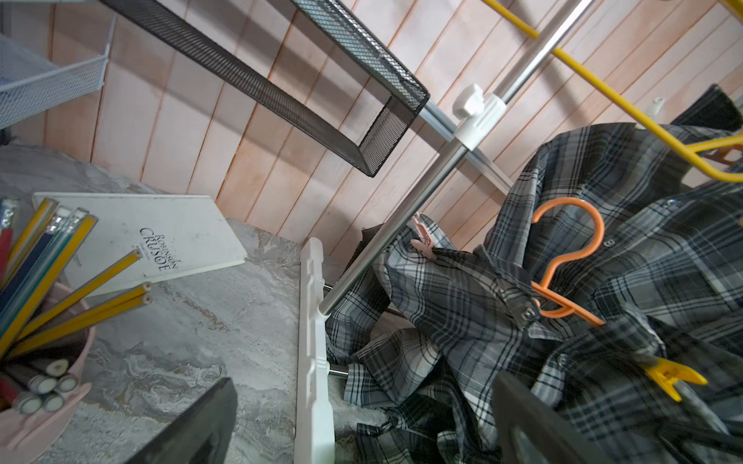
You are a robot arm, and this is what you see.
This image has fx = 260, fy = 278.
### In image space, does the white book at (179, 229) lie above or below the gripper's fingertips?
above

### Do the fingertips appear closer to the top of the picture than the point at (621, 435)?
yes

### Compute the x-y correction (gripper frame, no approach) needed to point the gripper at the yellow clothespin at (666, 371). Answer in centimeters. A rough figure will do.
25 cm right, 10 cm down

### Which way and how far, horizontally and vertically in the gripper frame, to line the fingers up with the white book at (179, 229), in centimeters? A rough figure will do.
29 cm left, 8 cm down

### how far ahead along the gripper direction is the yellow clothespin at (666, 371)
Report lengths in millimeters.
82 mm

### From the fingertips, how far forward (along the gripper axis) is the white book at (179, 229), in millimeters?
306 mm

